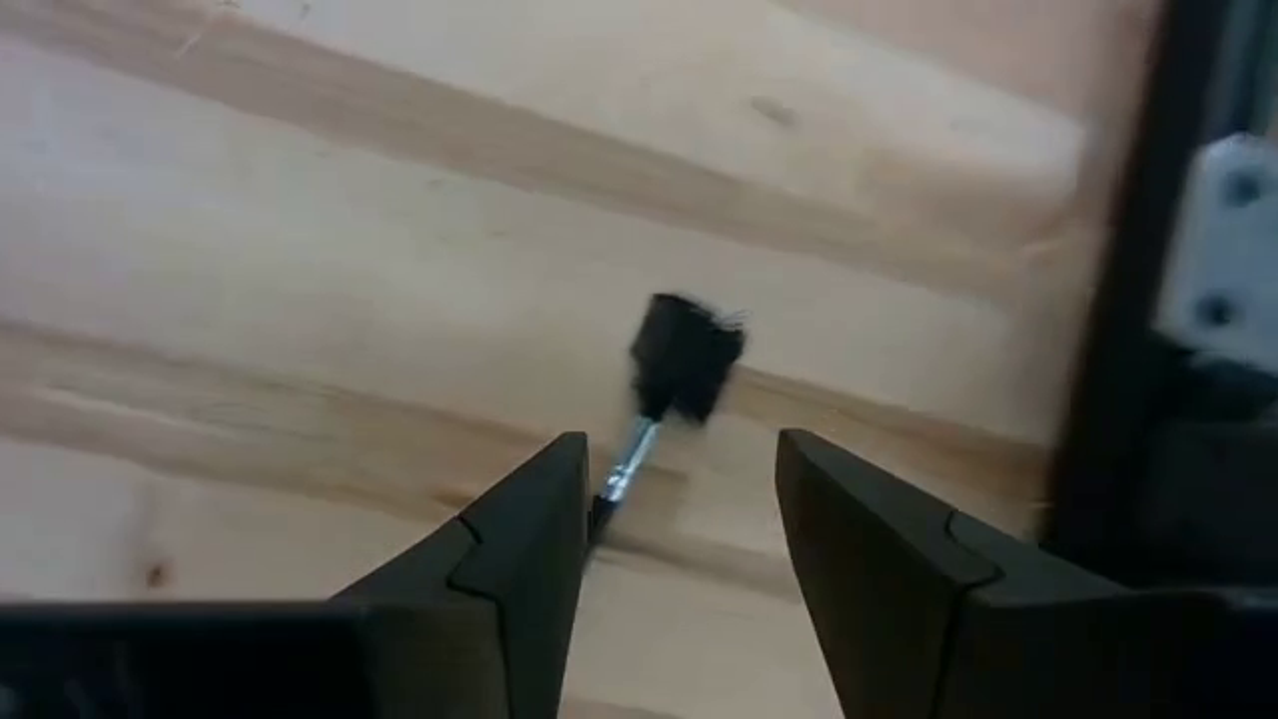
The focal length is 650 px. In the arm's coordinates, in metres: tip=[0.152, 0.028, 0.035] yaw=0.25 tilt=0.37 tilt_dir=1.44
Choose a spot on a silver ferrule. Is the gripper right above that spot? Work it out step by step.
Silver ferrule: pixel (645, 426)
Where the gripper would land: (650, 429)
Offset right in the image ~ -0.001 m
Offset up in the image ~ 0.000 m
Image right, in the arm's axes = (cos(yaw), sin(yaw)) = (cos(0.25), sin(0.25)) = (0.969, 0.247)
Image up, in the arm's axes = (-sin(yaw), cos(yaw)) = (-0.247, 0.969)
Move = offset right * image right + offset up * image up = -0.001 * (0.969, 0.247) + 0.000 * (-0.247, 0.969) = (-0.001, 0.000) m
New position = tip + move = (0.152, 0.028) + (-0.001, 0.000) = (0.151, 0.028) m
Distance to move = sqrt((-0.001)**2 + 0.000**2) = 0.001 m
Lined up (within 0.02 m)? 0.001 < 0.02, so yes
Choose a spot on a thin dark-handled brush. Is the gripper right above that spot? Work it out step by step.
Thin dark-handled brush: pixel (689, 342)
Where the gripper would land: (650, 429)
Offset right in the image ~ 0.008 m
Offset up in the image ~ 0.021 m
Image right, in the arm's axes = (cos(yaw), sin(yaw)) = (cos(0.25), sin(0.25)) = (0.969, 0.247)
Image up, in the arm's axes = (-sin(yaw), cos(yaw)) = (-0.247, 0.969)
Move = offset right * image right + offset up * image up = 0.008 * (0.969, 0.247) + 0.021 * (-0.247, 0.969) = (0.003, 0.022) m
New position = tip + move = (0.152, 0.028) + (0.003, 0.022) = (0.155, 0.050) m
Distance to move = sqrt(0.003**2 + 0.022**2) = 0.022 m
Lined up (within 0.02 m)? 0.022 >= 0.02, so no
